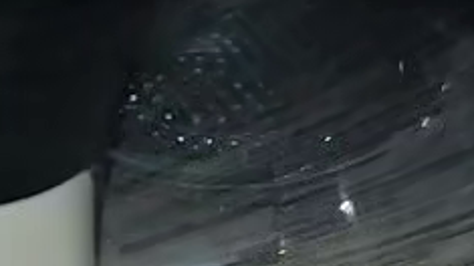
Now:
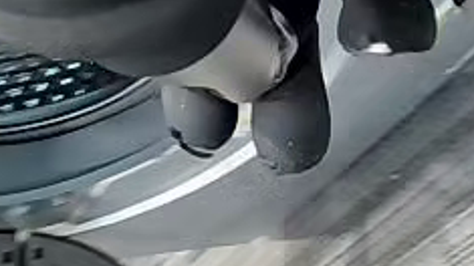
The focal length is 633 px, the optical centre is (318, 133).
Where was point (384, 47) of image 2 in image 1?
moved
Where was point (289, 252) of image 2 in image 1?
out of view
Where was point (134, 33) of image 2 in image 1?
on the gripper
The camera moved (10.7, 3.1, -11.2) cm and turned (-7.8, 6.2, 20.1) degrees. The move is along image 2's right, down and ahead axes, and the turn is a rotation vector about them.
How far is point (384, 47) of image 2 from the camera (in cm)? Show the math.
Match in image 1: it moved, so can't triangulate
Depth: about 13.5 cm
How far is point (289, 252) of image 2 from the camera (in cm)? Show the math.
Match in image 1: out of view, so can't triangulate
Depth: about 88.4 cm
